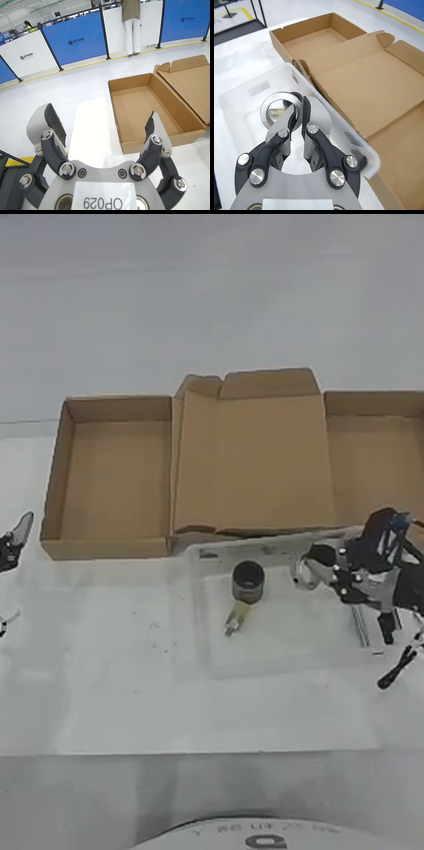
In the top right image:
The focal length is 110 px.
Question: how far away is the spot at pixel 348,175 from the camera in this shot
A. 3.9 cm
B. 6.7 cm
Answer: B.

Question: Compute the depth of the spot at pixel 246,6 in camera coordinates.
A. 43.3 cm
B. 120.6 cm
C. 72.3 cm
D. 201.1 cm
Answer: D.

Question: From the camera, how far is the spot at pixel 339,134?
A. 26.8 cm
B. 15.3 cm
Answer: A.

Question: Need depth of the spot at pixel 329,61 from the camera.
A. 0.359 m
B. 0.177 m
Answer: A.

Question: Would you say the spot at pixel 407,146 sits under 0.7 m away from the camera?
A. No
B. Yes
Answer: B.

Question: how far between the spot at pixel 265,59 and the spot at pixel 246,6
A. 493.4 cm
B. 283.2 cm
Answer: B.

